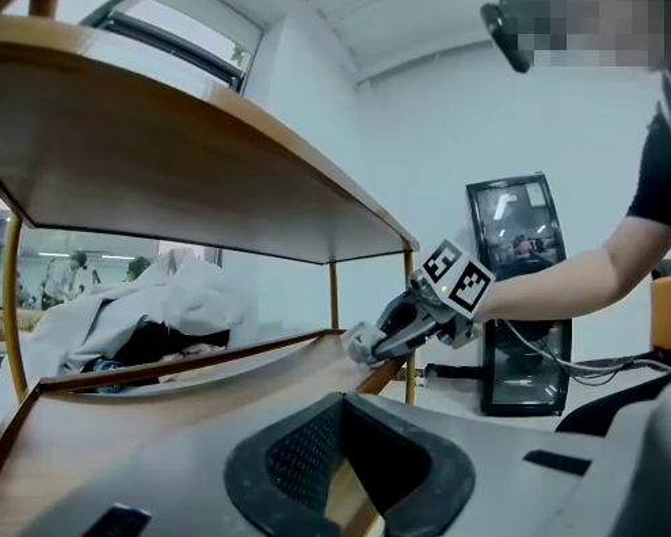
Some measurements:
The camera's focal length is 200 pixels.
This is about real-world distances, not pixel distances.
Euclidean the point at x=304, y=144–the point at x=373, y=355 - 27 centimetres.
the point at x=355, y=144–the point at x=442, y=316 distance - 146 centimetres.
depth margin the point at x=355, y=144 over the point at x=189, y=148 - 125 centimetres.
the point at x=175, y=153 distance from lens - 11 centimetres.
the point at x=373, y=355 distance from viewpoint - 28 centimetres.
the point at x=304, y=144 depth (from camera) - 14 centimetres.
the point at x=442, y=316 depth (from camera) - 24 centimetres.
the point at x=426, y=148 distance from viewpoint - 132 centimetres.
